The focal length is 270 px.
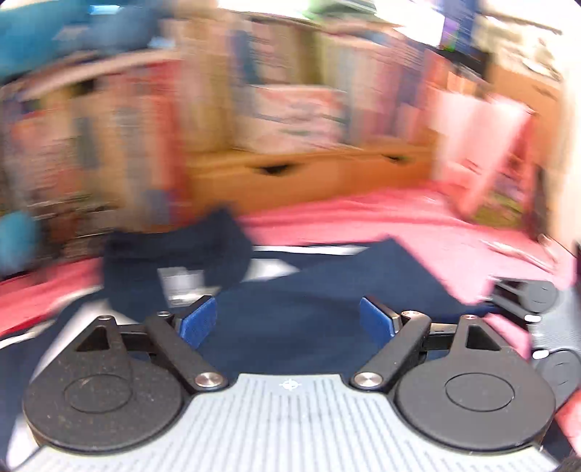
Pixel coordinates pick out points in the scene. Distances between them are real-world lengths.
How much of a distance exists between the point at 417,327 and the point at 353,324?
13.3 centimetres

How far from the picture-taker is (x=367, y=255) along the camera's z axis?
0.285m

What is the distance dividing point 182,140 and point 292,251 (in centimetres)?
18.8

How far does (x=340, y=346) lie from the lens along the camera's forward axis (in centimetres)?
19.8

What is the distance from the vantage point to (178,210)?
342mm

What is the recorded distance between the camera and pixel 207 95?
33.4cm

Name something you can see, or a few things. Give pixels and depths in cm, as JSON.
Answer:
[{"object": "blurred bookshelf", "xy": [145, 127], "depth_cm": 28.8}, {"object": "navy jacket", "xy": [291, 312], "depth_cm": 21.5}, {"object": "pink blanket", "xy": [418, 232], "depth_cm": 36.8}]

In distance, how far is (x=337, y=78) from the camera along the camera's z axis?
0.383 metres

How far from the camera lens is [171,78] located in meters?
0.251

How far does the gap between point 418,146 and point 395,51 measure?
7.61 inches

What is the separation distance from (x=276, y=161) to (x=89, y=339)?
32.6 centimetres

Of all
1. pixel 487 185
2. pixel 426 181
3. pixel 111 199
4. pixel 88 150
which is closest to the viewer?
pixel 88 150

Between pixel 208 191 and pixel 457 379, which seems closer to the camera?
pixel 457 379

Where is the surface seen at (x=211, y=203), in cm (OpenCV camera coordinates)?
(-10.3, -4.2, 34.6)

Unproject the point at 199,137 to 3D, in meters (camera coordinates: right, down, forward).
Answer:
(-0.131, -0.143, 0.361)

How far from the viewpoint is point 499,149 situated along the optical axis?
0.343 meters

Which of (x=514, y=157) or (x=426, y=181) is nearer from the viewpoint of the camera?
(x=514, y=157)

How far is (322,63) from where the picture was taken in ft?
1.229
